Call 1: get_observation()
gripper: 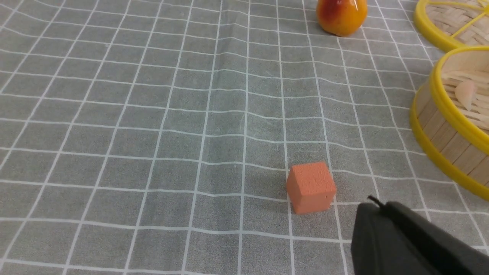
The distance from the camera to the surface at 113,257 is 29.6cm.
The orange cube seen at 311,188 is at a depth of 32.2cm.
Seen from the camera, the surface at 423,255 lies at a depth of 8.7cm.
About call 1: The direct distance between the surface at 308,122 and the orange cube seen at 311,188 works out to 12.3cm.
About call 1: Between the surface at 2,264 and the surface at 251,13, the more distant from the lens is the surface at 251,13.
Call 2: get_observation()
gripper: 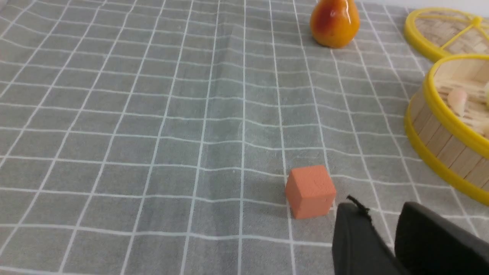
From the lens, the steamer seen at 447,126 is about 37.8cm away.
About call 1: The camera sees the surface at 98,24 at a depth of 52.0cm.
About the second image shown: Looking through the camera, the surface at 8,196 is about 31.9cm away.
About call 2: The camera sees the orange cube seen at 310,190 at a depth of 32.1cm.
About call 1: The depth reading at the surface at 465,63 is 47.3cm.
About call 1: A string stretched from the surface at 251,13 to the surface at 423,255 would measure 54.7cm.
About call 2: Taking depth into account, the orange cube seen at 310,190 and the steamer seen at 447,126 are 18.0cm apart.
